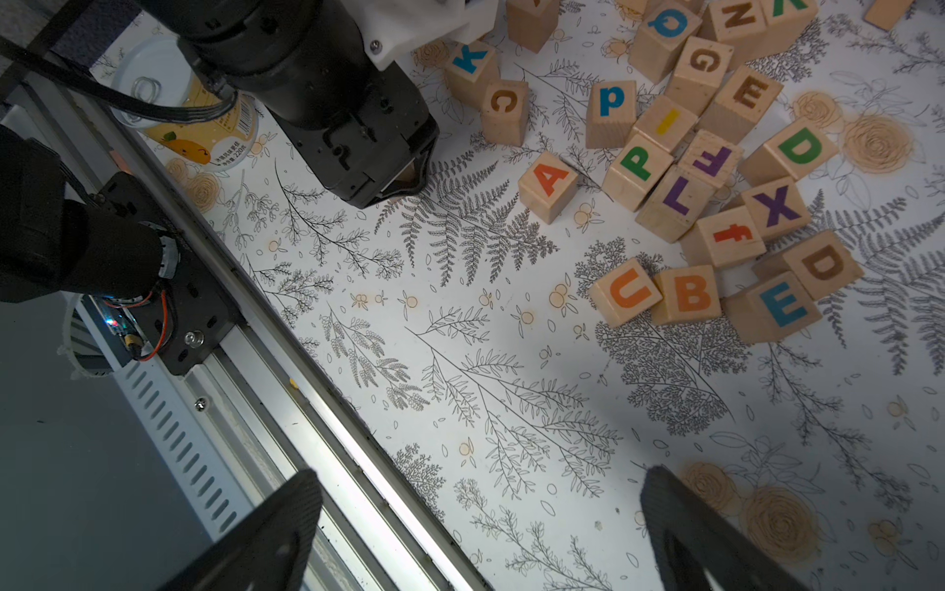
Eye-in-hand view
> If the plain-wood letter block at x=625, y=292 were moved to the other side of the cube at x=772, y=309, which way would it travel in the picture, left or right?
right
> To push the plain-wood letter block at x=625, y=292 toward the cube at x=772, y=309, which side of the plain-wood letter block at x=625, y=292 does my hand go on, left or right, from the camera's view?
left
